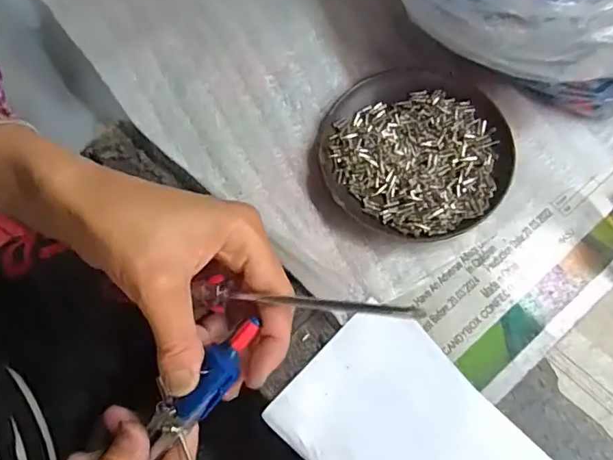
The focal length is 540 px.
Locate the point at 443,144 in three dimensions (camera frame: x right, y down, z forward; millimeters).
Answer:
(88, -55, 343)

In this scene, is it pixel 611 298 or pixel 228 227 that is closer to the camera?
pixel 228 227

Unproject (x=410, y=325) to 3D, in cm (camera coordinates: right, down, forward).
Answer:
(6.1, 5.6, 31.1)

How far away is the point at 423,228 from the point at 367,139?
0.227 feet

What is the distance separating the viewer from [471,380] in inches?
11.80

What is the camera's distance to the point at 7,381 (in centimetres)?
38.3

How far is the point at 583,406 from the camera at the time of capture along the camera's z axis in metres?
0.29

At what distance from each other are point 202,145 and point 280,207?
0.210 ft

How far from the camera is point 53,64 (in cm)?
38.9

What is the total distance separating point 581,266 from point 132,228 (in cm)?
25.7

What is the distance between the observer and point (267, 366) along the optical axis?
0.25 m

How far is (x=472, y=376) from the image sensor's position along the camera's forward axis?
30.1 centimetres

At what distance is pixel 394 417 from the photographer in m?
0.30

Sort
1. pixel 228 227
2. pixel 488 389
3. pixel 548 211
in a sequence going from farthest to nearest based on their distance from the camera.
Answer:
1. pixel 548 211
2. pixel 488 389
3. pixel 228 227

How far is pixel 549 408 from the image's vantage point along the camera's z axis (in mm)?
292

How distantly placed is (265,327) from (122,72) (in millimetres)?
200

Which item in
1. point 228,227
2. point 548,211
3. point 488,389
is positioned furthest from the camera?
point 548,211

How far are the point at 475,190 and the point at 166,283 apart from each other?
193 millimetres

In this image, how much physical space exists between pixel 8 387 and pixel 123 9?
0.912 ft

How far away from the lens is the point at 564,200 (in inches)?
13.10

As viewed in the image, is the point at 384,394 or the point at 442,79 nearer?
the point at 384,394

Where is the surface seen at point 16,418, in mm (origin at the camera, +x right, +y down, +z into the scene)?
(-201, 131, 374)

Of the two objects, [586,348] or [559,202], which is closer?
[586,348]
